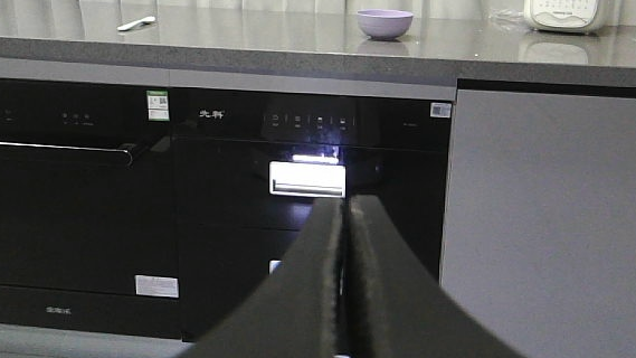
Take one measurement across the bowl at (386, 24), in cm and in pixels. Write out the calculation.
Physical size ≈ 11.1 cm
Opposite edges: (359, 24), (409, 24)
Size in pixels = 409 - 359 = 50 px
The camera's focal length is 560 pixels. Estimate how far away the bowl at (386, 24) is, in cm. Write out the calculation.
Depth = focal length * physical size / size in pixels = 560 * 11.1 / 50 = 124.3 cm
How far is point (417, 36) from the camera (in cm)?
134.0
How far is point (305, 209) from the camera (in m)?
1.212
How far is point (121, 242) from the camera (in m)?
1.269
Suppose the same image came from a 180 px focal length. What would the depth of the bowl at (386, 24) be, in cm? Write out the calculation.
Depth = focal length * physical size / size in pixels = 180 * 11.1 / 50 = 40.0 cm
